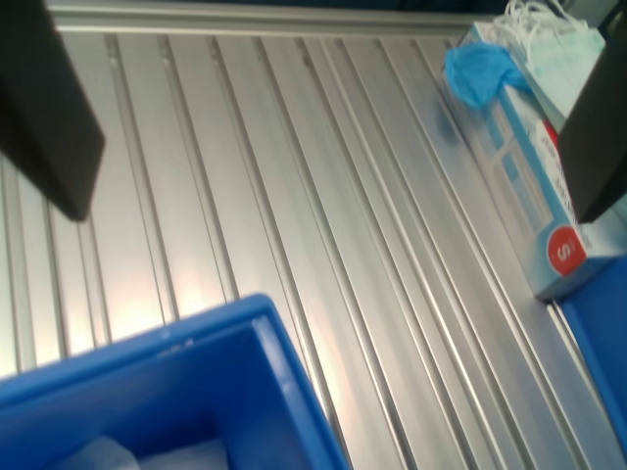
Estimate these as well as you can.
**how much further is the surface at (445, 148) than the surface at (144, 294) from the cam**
Around 15.2 cm deeper.

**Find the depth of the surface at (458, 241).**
It's about 46.7 cm away.

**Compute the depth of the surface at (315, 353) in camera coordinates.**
Its depth is about 38.0 cm.

